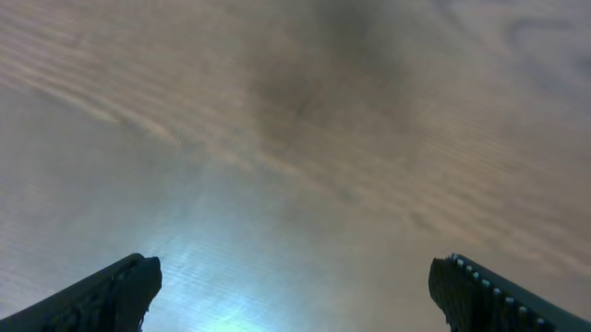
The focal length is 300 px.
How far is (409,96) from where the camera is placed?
0.323 metres

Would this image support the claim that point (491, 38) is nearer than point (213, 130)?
No

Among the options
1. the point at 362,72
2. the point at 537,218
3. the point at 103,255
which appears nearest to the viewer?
the point at 103,255

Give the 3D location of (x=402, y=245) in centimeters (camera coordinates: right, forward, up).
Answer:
(11.0, 31.4, -8.3)

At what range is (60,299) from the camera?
0.214ft

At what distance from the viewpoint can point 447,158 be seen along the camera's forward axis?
0.326 metres

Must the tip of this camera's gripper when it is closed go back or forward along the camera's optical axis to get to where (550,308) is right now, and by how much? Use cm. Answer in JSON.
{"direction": "back", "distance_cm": 3.2}

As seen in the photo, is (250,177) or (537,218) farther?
(537,218)

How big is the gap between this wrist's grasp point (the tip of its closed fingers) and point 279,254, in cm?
20.8

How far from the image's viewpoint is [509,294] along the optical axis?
0.226ft

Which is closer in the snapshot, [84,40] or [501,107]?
[84,40]

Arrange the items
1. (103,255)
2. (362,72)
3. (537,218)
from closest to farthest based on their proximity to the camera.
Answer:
(103,255) < (362,72) < (537,218)

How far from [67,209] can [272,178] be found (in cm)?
18.9

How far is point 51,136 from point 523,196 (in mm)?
490

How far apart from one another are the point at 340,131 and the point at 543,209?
25.4cm

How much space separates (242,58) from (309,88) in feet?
0.242

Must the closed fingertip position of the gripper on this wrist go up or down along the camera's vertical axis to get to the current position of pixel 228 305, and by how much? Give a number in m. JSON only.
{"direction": "down", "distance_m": 0.100}

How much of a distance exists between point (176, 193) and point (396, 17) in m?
0.296

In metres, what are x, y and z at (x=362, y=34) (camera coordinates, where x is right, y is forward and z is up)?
(0.069, 0.319, 0.141)

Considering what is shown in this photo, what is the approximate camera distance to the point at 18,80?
0.885 feet

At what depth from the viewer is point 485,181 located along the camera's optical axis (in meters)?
0.331

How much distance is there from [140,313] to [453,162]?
32.5 cm

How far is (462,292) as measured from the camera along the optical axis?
0.282 feet

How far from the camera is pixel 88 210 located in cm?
27.3

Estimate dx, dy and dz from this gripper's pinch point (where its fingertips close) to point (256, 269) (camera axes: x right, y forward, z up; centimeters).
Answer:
(-3.9, 19.6, -6.7)

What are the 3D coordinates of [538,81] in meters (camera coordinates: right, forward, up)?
(0.283, 0.348, 0.100)

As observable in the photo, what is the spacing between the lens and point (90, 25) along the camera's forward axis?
0.281m
